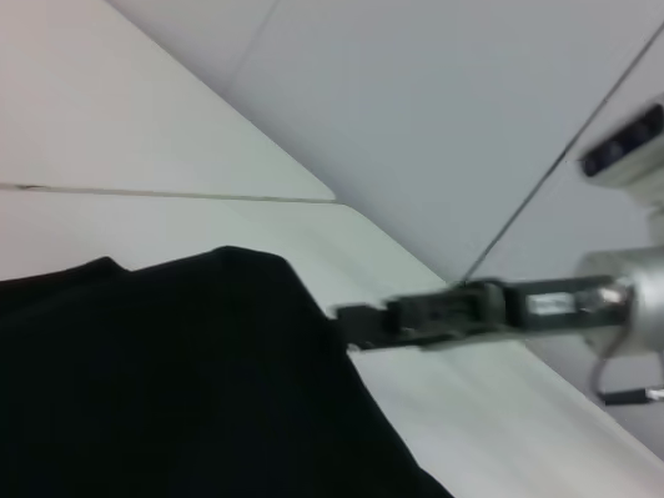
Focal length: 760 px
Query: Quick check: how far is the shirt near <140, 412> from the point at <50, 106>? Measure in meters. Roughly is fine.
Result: About 0.34 meters.
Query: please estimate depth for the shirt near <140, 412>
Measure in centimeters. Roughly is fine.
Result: About 32 centimeters.
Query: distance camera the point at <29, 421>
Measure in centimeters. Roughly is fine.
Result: About 28 centimeters.
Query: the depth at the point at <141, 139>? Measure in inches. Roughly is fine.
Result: About 25 inches.
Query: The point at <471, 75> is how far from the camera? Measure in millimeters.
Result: About 829 millimeters.
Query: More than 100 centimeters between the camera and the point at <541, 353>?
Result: No.
